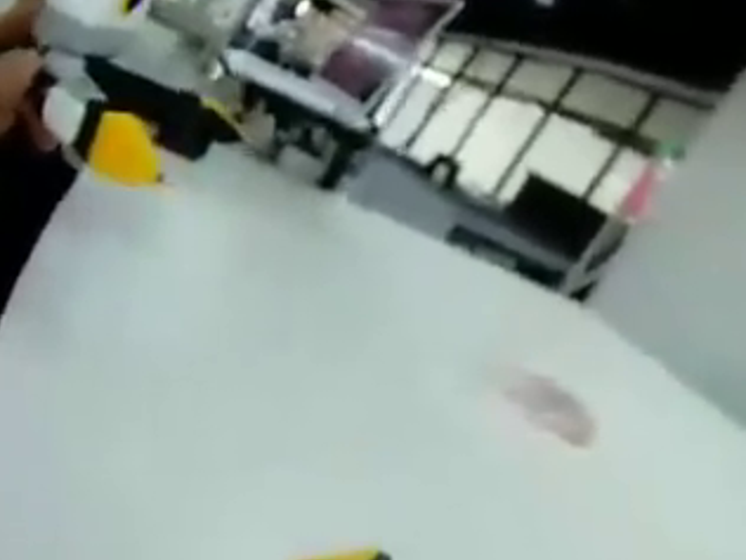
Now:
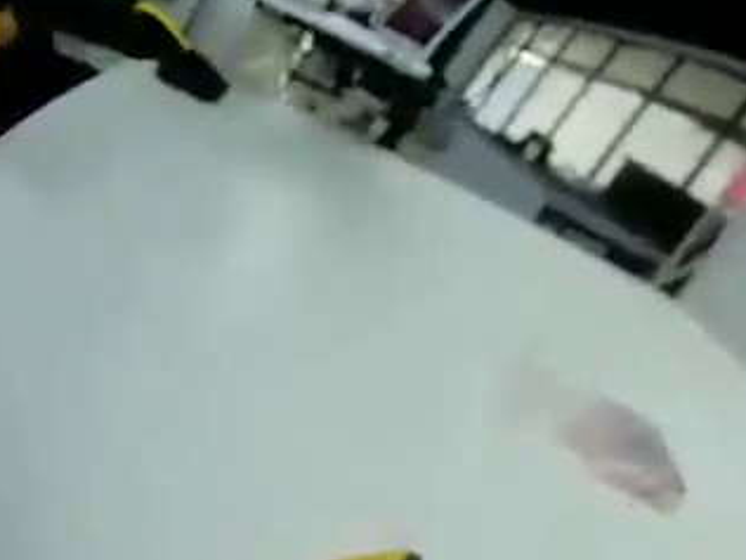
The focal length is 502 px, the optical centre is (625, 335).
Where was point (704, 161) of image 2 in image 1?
[605, 170]
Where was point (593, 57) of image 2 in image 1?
[494, 73]
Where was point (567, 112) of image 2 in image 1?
[471, 130]
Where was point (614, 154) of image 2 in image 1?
[518, 169]
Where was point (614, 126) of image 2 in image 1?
[517, 141]
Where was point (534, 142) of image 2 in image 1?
[442, 164]
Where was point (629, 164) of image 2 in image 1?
[531, 177]
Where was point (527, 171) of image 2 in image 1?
[437, 192]
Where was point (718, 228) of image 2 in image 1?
[621, 234]
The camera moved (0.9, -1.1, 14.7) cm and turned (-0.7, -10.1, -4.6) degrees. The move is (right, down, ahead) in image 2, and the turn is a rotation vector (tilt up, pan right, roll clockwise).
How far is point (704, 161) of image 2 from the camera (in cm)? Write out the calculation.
In image 1: (605, 170)
Lens distortion: too large to triangulate
Estimated depth ≈ 394.5 cm
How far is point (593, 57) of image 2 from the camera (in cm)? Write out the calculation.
In image 1: (494, 73)
Lens distortion: too large to triangulate
Estimated depth ≈ 482.5 cm
